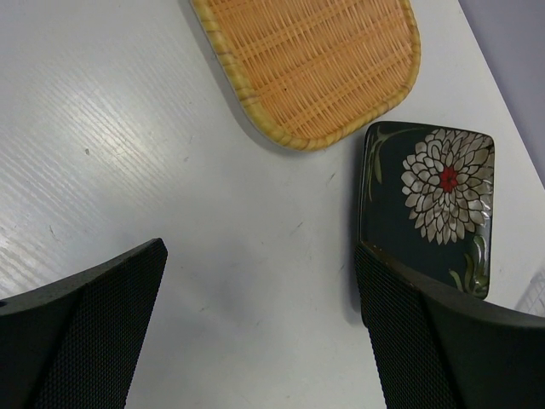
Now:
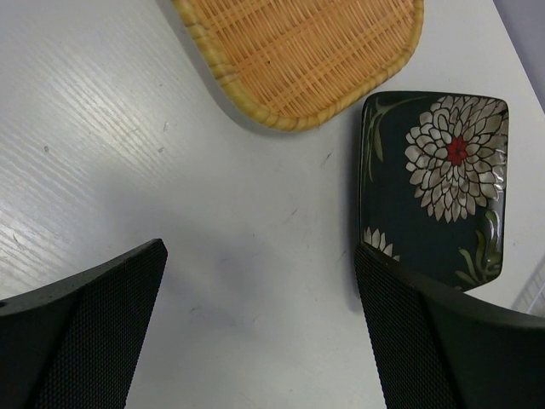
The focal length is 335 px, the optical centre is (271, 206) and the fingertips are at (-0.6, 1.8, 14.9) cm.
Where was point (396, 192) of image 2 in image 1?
[392, 212]
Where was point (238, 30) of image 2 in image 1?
[260, 60]
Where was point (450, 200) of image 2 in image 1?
[442, 224]
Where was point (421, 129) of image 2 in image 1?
[416, 157]
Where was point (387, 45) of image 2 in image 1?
[388, 81]
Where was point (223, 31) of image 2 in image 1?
[248, 61]
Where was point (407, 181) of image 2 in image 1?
[402, 204]
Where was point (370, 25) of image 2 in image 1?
[373, 64]
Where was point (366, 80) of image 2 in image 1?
[369, 110]
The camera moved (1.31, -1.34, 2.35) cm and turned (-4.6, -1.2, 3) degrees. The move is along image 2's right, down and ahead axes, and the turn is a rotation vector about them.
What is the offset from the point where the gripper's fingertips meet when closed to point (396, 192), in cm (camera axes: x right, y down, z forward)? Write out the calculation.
In image 1: (392, 212)
Lens distortion: small, but there's too little parallax to triangulate reliably
Depth ≈ 30.2 cm
Right of the camera = (x - centre x) × depth / focal length = (396 - 271) × 30.2 / 335 = 11.3 cm
Down from the camera = (y - centre y) × depth / focal length = (192 - 206) × 30.2 / 335 = -1.3 cm
Offset = (right, down, depth) - fingertips = (11.3, -1.3, 30.2) - (-0.6, 1.8, 14.9) = (11.9, -3.1, 15.3) cm
Between the fingers? no
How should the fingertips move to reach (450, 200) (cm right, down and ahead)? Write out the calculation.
In image 1: (442, 224)
Lens distortion: small
Corrected for the turn = (442, 224) rotated by (4.6, 1.2, -3) degrees = (451, 188)
Parallax in y = 188 - 200 = -12 px
Pixels from centre = 188 - 206 = -18 px
Depth = (focal length × move down - pixels from centre × move ahead) / parallax = (335 × (-1.34) - (-18) × 2.35) / (-12) = (-448.9 - (-42.3)) / (-12) = -406.6 / (-12) = 33.9 cm
Right of the camera ≈ 18.4 cm
Down from the camera ≈ -0.6 cm
Offset = (right, down, depth) - fingertips = (18.4, -0.6, 33.9) - (-0.6, 1.8, 14.9) = (19.0, -2.4, 19.0) cm
Between the fingers? no
